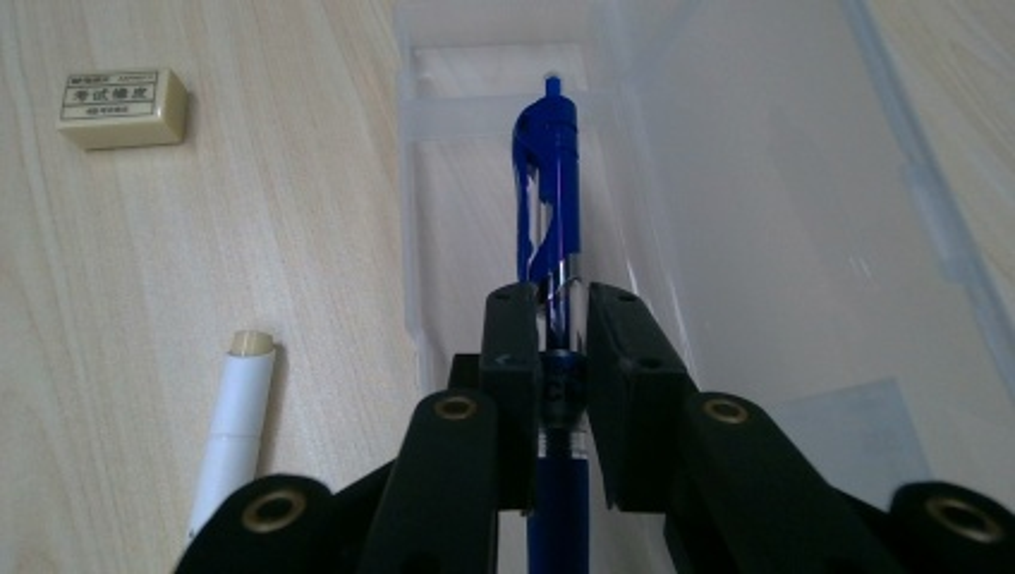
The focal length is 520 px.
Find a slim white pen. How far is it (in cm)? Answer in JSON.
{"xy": [238, 422], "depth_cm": 13.6}
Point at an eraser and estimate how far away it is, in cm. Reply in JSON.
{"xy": [125, 104], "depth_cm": 16.4}
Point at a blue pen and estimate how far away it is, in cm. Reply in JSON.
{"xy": [544, 149], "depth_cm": 11.4}
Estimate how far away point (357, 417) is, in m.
0.149
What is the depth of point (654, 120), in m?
0.189
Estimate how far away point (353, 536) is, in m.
0.062
